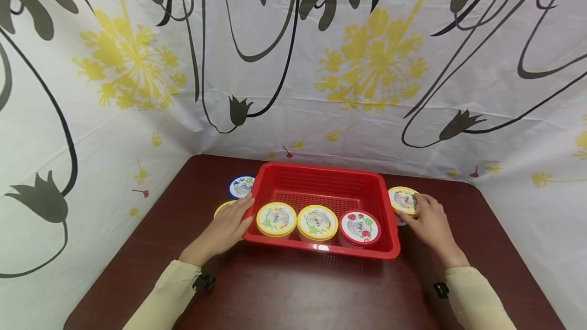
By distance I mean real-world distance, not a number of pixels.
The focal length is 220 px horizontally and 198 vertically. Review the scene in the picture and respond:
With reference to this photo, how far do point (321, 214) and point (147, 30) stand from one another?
1.989ft

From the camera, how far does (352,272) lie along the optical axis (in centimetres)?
52.3

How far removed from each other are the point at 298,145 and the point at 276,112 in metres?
0.146

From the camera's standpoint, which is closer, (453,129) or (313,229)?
(313,229)

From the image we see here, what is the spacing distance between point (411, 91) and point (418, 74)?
0.145 ft

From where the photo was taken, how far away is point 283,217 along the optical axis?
0.530 m

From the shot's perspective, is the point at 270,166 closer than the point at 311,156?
Yes

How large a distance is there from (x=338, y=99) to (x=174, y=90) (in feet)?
1.448

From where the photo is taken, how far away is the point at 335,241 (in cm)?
57.8

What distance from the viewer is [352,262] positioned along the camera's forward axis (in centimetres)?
54.5

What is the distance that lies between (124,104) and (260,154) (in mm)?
405

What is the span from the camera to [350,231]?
510 mm

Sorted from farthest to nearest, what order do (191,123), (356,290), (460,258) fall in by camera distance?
(191,123), (356,290), (460,258)

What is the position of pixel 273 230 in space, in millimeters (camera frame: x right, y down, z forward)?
(-47, 165, 503)

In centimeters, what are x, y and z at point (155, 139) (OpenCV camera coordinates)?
(-39.3, -8.1, 61.8)

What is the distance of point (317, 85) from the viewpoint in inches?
21.62

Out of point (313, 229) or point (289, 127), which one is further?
point (289, 127)

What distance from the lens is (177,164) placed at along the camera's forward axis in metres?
0.720

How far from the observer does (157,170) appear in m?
0.635

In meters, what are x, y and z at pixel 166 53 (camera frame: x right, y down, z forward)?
(-0.307, -0.301, 0.525)

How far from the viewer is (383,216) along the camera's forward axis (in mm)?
544

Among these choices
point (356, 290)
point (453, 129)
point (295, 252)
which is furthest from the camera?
point (453, 129)

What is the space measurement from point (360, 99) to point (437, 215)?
1.152ft
